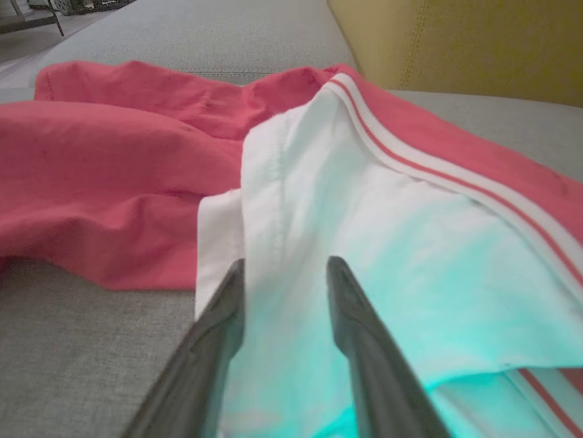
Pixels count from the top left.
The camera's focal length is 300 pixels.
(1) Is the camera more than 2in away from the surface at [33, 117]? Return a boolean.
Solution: true
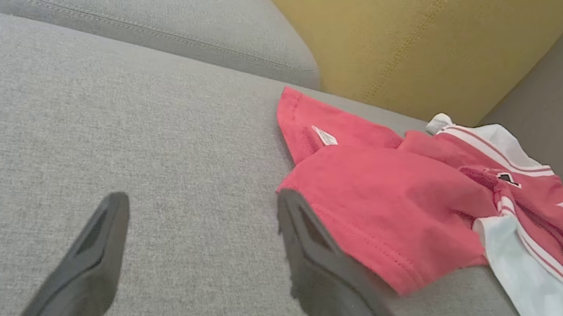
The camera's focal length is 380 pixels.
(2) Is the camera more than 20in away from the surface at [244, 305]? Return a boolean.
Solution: false
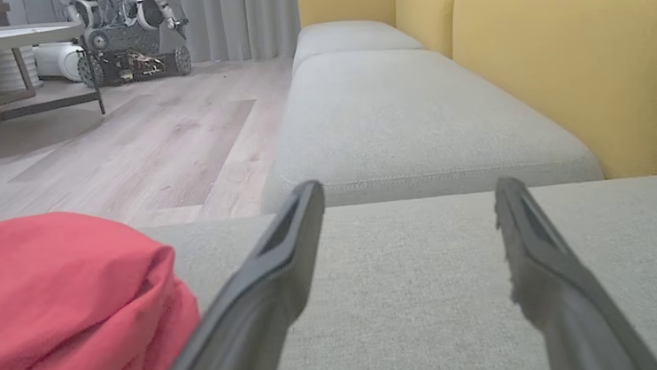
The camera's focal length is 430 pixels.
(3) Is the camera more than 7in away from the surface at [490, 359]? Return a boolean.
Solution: true
